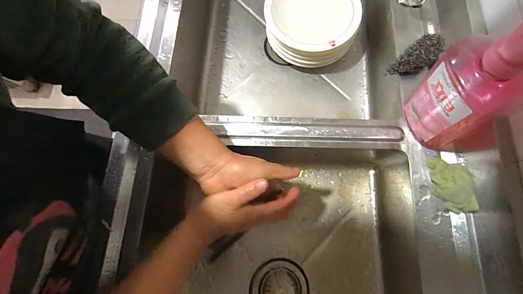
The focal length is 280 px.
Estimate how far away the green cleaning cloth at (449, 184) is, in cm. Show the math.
Opposite edges: (455, 163), (455, 213)
True size ≈ 7.4 cm
Apparent size = 213 - 163 = 50 px
Depth = focal length × true size / apparent size = 280 × 7.4 / 50 = 41.4 cm
